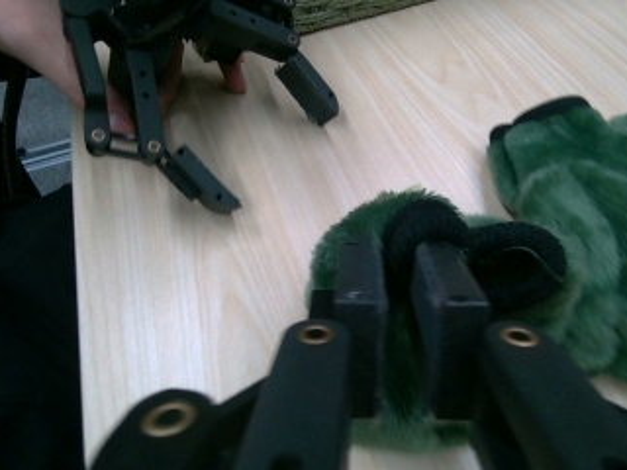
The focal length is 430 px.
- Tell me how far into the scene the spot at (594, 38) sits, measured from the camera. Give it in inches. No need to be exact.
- about 11 in
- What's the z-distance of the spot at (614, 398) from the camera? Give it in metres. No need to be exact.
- about 0.16 m
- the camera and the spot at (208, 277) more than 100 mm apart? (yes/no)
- yes
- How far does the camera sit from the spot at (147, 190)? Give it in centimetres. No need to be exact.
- about 25 cm
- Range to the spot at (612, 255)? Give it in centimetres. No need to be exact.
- about 15 cm
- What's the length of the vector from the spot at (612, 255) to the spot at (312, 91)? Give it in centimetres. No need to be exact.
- about 17 cm
